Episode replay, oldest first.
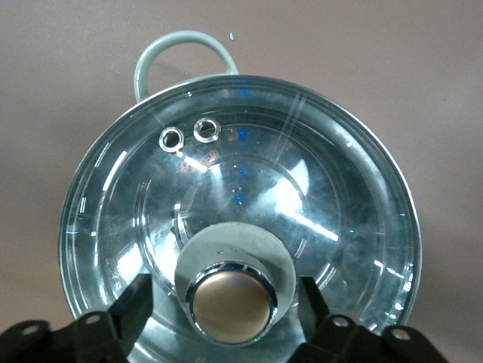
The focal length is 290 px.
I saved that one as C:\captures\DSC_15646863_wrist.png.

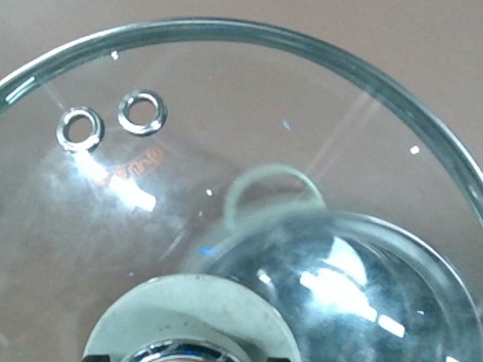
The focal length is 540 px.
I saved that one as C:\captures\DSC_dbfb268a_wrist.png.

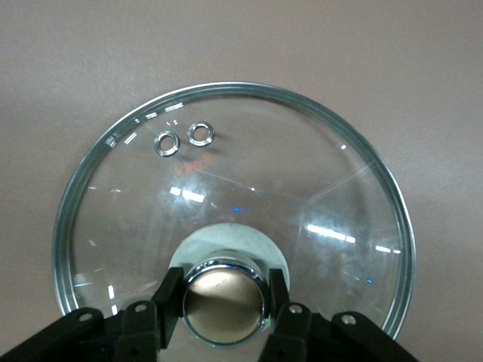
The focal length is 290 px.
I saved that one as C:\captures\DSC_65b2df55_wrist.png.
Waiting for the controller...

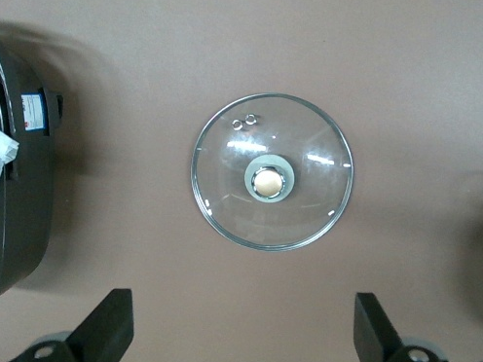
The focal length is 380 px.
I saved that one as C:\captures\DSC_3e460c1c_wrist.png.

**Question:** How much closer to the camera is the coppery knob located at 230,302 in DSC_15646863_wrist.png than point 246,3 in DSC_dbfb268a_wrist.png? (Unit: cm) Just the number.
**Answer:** 36.2

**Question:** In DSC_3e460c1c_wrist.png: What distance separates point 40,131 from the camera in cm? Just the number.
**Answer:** 50.4

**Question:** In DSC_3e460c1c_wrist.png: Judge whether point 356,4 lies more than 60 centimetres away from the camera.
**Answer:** no

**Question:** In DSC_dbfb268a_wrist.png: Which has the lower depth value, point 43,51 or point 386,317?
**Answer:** point 386,317

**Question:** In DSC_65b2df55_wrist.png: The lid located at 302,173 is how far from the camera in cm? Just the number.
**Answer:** 20.9

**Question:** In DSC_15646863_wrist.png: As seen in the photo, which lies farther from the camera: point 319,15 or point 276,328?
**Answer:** point 319,15

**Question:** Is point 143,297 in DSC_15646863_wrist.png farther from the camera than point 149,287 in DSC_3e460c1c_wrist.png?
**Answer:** no

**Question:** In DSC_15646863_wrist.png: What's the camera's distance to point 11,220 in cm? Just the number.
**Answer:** 33.5

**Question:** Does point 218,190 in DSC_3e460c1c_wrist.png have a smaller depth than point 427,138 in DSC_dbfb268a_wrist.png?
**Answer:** no

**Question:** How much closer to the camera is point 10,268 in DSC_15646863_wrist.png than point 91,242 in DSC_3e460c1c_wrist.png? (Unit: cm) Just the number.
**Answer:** 28.4

